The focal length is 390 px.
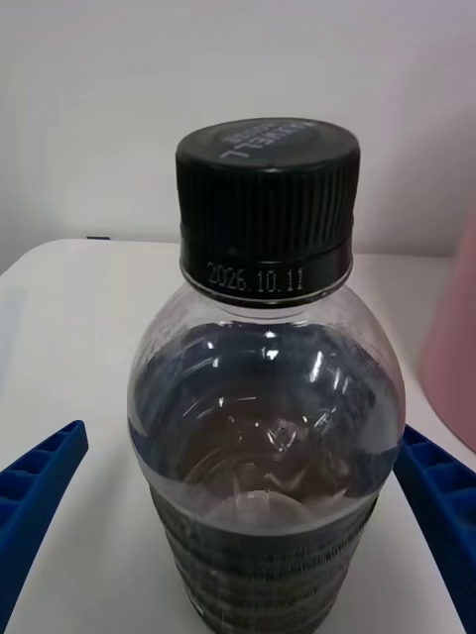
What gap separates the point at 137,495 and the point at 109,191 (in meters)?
0.299

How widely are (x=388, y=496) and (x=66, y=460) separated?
0.161 metres

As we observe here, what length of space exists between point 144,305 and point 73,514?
0.178 metres

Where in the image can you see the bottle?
(267, 425)

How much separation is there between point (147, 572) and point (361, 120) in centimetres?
33.6

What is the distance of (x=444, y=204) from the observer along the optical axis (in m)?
0.341

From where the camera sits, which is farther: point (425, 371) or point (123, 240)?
point (123, 240)

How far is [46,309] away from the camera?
0.337 metres

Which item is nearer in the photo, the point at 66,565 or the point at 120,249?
the point at 66,565

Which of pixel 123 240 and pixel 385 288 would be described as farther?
pixel 123 240

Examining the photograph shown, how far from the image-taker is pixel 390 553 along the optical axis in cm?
18.0

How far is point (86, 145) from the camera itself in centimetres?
36.3

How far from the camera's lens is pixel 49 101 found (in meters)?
0.343

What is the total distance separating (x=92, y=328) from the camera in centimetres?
31.5

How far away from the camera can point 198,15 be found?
0.938ft

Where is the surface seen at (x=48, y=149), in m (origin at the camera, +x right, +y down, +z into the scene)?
(-0.181, -0.164, 0.372)

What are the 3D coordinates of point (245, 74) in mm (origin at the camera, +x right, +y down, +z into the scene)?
(7, -193, 305)

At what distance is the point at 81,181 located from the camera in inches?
15.29
